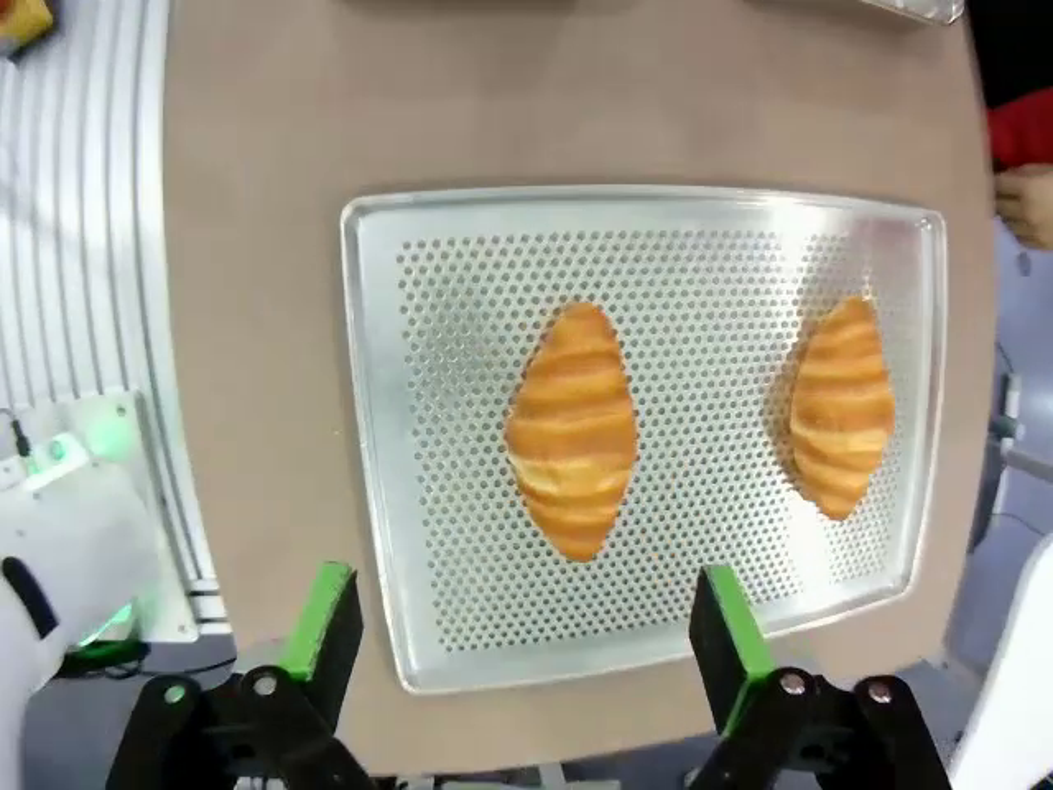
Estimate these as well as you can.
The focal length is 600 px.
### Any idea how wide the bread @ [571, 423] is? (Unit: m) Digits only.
0.07

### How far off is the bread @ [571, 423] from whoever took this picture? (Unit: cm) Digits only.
30

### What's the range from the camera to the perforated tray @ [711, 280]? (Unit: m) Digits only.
0.34

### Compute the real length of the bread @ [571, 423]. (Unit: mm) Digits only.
128

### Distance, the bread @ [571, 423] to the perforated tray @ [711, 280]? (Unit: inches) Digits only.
5

